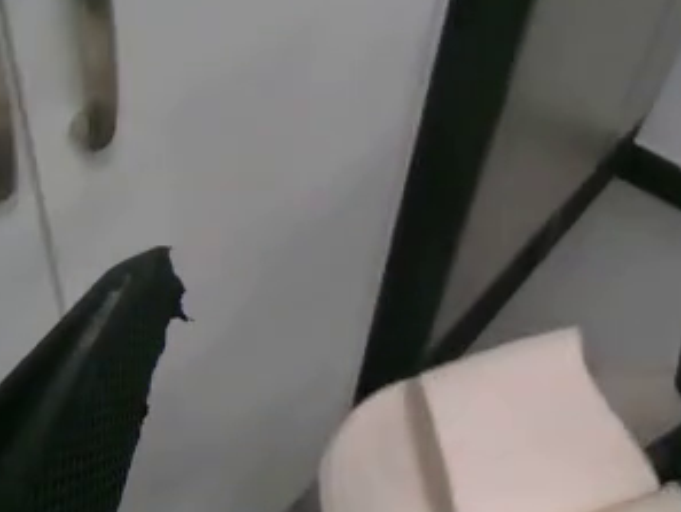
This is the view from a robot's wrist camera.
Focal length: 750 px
**Checking: how far is point column 615, row 233 from point column 663, row 262?
a) 3.4 centimetres b) 9.6 centimetres c) 5.7 centimetres**
b

**Point column 656, row 301 and point column 627, row 453: which is further from the camera?
a) point column 627, row 453 b) point column 656, row 301**
b

**Tell me if point column 615, row 233 is farther away than point column 530, row 458.
a) Yes b) No**
a

